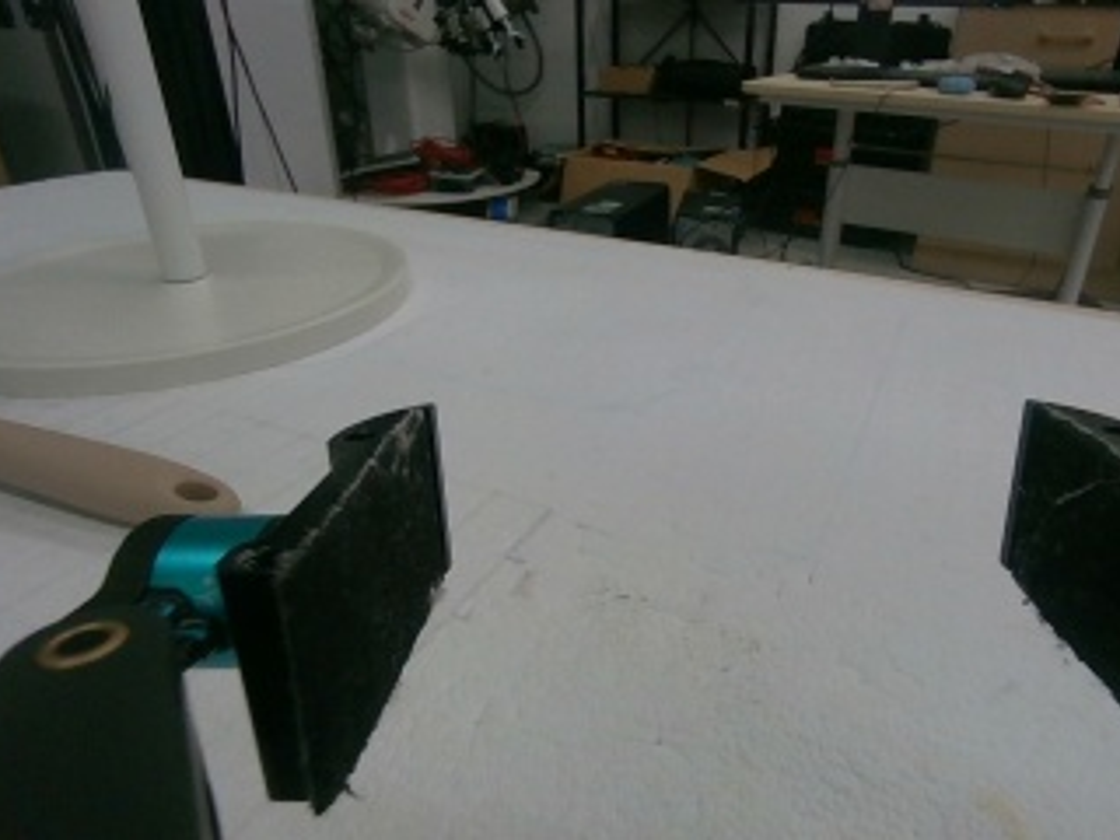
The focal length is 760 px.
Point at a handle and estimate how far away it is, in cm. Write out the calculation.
Position in the image: (124, 484)
Edge pixels: (61, 503), (77, 439)
Size in the image = sqrt((77 - 61)^2 + (503 - 439)^2) = 66 px
True size ≈ 1.9 cm
Depth = focal length * true size / size in the image = 760 * 1.9 / 66 = 21.9 cm
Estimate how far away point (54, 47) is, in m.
1.773
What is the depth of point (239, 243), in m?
0.421
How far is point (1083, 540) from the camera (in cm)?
8.7
